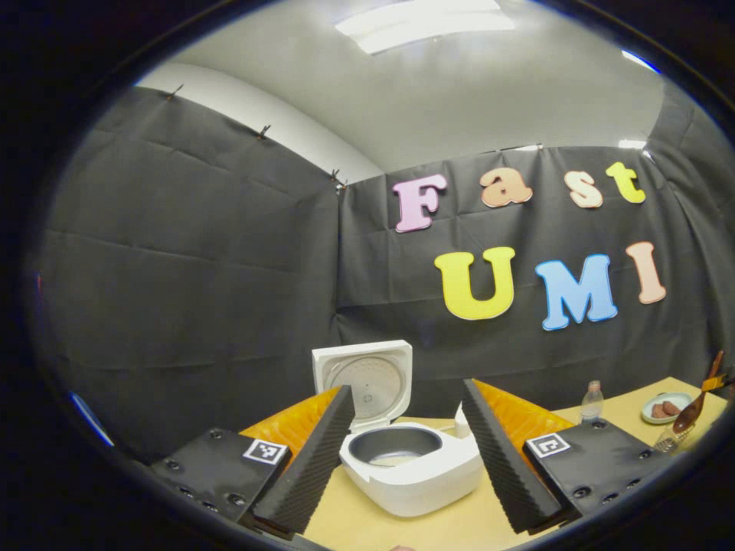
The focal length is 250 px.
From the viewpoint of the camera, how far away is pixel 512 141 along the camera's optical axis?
2.256 metres

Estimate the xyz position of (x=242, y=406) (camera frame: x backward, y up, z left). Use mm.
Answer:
(-736, -569, 512)

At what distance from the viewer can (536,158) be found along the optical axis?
3.054ft

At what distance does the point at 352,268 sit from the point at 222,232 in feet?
2.264

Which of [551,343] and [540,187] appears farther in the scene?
[540,187]

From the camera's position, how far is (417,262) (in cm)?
111.2

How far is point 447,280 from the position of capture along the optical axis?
39.85 inches

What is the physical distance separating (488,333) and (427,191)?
85.3 centimetres

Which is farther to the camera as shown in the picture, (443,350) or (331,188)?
(331,188)

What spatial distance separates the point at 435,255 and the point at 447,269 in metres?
0.103

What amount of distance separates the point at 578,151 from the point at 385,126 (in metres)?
2.269

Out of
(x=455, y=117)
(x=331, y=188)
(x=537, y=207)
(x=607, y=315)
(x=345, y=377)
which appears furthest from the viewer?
(x=455, y=117)

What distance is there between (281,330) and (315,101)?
2556 millimetres

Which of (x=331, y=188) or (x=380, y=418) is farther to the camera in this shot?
(x=331, y=188)

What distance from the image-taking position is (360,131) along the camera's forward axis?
254.3 cm

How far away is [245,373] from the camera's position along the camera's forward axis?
2.637 feet

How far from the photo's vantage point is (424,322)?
102.0cm

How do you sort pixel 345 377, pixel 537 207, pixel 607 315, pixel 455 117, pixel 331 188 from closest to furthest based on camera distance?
pixel 345 377, pixel 607 315, pixel 537 207, pixel 331 188, pixel 455 117

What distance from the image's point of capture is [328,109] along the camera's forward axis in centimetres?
209.3

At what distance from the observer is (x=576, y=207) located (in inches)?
31.05

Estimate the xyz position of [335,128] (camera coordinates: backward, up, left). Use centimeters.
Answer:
(-246.6, 201.3, 45.4)

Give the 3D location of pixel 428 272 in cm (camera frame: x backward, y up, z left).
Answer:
(-107.2, 1.4, -27.2)

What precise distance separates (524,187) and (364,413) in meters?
1.243
